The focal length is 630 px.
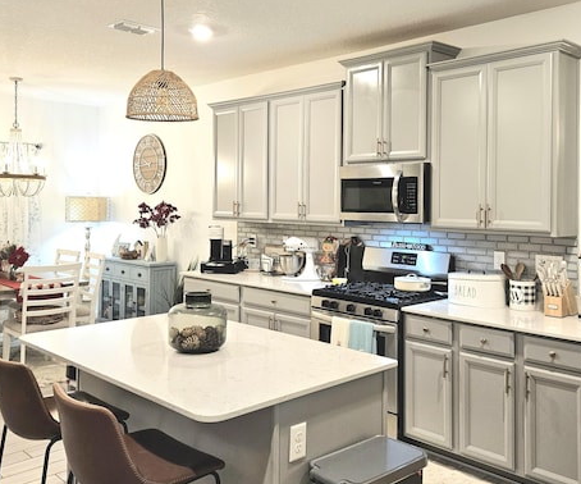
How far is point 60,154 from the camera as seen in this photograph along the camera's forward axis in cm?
758

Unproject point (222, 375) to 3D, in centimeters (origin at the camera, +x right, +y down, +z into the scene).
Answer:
(-25, 49, 236)

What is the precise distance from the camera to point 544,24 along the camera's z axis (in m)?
3.76

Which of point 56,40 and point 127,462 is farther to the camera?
point 56,40

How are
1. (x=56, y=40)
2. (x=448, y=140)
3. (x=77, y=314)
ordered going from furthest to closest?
1. (x=77, y=314)
2. (x=56, y=40)
3. (x=448, y=140)

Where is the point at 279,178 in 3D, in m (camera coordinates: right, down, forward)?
(-0.09, -0.51, 5.09)

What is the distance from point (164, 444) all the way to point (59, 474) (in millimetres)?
1598

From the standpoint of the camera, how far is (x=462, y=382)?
3.52m

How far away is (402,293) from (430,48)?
62.0 inches

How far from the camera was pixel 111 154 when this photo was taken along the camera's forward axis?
7.68 m

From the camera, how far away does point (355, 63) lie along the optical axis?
433 cm

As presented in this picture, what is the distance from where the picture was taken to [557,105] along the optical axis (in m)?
3.41

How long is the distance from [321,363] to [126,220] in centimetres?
540

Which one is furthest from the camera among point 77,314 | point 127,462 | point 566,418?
point 77,314

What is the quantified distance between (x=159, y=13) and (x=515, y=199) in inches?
97.4

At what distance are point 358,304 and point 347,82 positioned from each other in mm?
1588

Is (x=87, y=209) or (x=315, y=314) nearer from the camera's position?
(x=315, y=314)

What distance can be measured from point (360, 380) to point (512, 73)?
2110mm

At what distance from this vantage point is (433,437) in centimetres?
369

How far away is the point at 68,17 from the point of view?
4.08 meters

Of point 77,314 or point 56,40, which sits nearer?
point 56,40

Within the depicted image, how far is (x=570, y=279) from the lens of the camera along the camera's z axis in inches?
145

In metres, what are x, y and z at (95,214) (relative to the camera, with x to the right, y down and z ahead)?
(-2.25, -0.32, 7.33)
